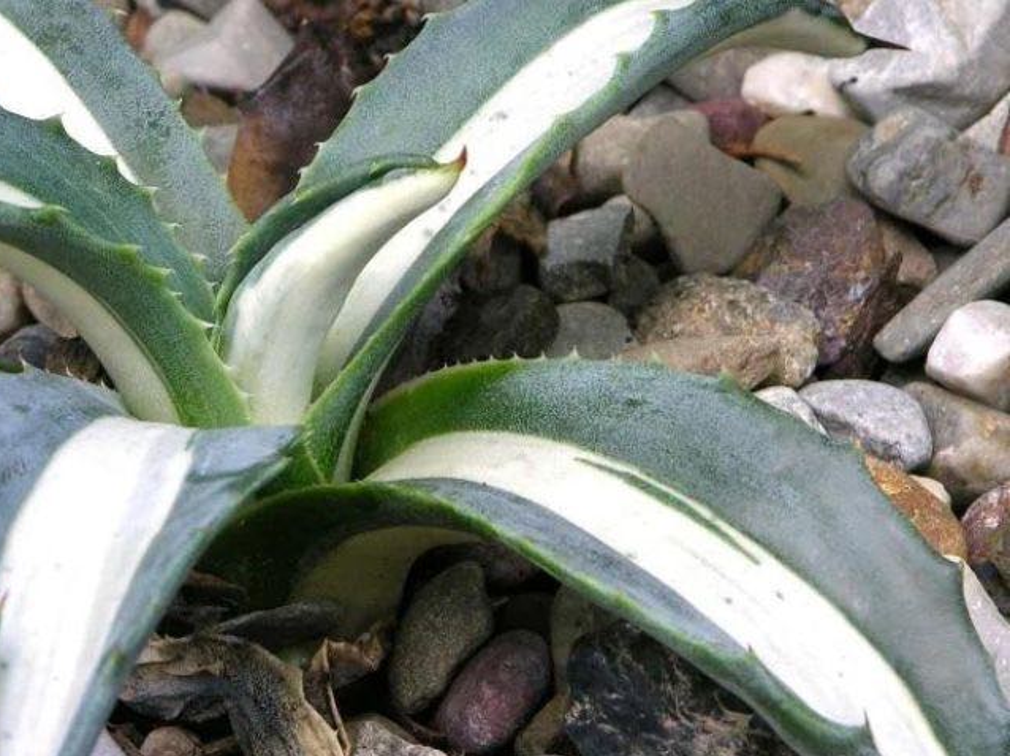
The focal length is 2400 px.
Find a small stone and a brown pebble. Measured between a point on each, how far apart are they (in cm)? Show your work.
Small stone: pixel (675, 728), depth ≈ 40.4 cm
Brown pebble: pixel (496, 693), depth ≈ 43.7 cm
Offset in the image plane ≈ 2.8 cm
Depth offset = 43.7 - 40.4 = 3.3 cm
Total distance = √(offset in the image plane² + depth offset²) = √(2.8² + 3.3²) = 4.3 cm
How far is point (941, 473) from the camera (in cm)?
47.8
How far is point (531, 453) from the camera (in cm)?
40.2
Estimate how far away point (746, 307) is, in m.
0.506
